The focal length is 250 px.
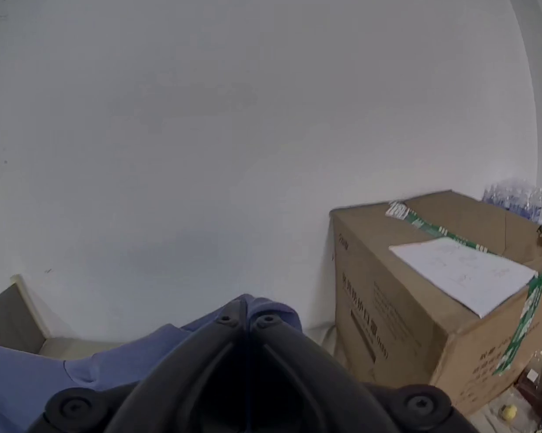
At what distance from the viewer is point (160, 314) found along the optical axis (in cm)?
91.6

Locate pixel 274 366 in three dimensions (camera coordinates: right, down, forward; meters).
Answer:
(0.002, 0.051, 0.076)

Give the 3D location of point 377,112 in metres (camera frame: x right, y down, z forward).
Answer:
(0.376, -0.351, 0.768)

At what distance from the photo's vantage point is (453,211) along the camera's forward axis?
0.68m

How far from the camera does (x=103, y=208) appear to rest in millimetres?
776

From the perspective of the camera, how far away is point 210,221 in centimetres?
82.5

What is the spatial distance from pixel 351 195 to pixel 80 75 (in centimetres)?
108.3

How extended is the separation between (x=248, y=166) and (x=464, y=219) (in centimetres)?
70.0

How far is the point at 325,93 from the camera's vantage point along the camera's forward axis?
73.7cm

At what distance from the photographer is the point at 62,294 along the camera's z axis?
0.86m

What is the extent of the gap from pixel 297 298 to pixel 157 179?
2.230 feet

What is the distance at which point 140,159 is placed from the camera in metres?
0.74

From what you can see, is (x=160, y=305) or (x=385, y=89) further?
(x=160, y=305)

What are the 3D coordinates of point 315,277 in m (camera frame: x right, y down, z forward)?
(0.172, 0.233, 0.923)

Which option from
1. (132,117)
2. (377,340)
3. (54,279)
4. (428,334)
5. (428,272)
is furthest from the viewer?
(54,279)

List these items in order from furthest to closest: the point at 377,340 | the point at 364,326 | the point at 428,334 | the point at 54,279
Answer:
1. the point at 54,279
2. the point at 364,326
3. the point at 377,340
4. the point at 428,334

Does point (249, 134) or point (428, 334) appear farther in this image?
point (249, 134)

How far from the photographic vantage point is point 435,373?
300mm

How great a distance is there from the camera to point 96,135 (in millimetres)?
700

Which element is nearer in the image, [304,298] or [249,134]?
[249,134]

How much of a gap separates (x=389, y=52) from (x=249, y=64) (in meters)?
0.51

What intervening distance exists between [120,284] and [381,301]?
0.93m

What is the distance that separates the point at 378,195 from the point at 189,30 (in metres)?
0.87
